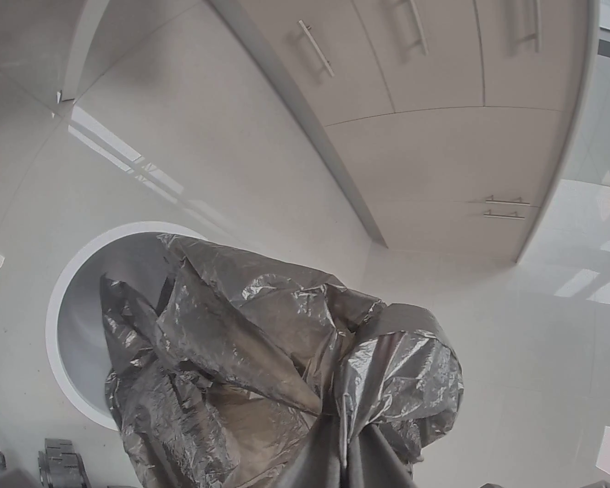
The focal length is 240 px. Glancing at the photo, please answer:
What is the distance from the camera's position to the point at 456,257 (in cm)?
102.7

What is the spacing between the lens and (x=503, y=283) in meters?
0.844

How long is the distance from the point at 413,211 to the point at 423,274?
371mm

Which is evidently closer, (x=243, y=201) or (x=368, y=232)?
(x=243, y=201)

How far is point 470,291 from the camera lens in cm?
91.4

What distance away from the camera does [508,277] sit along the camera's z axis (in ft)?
2.757

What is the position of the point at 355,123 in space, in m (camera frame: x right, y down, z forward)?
(0.134, -0.348, 0.649)

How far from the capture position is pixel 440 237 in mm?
972

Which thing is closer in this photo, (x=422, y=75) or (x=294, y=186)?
(x=422, y=75)

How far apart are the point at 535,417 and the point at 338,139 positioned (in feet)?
4.223

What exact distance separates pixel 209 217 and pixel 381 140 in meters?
0.516

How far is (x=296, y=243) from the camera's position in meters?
0.805

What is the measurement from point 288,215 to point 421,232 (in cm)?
62.3

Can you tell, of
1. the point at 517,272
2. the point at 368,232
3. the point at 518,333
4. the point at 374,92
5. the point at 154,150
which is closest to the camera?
the point at 154,150

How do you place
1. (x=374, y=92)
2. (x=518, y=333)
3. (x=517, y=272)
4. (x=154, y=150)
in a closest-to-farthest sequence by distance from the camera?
(x=154, y=150) → (x=374, y=92) → (x=518, y=333) → (x=517, y=272)

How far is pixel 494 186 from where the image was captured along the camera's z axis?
605 mm

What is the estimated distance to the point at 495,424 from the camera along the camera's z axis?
0.574 meters

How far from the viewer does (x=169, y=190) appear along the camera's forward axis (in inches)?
18.42

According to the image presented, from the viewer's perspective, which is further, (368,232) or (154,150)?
(368,232)

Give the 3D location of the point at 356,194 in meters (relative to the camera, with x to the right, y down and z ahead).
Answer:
(0.222, -0.221, 1.029)

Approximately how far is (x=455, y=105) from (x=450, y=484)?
51.59 inches

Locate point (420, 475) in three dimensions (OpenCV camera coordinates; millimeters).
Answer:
(450, 940, 607)

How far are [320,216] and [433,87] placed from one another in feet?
1.877
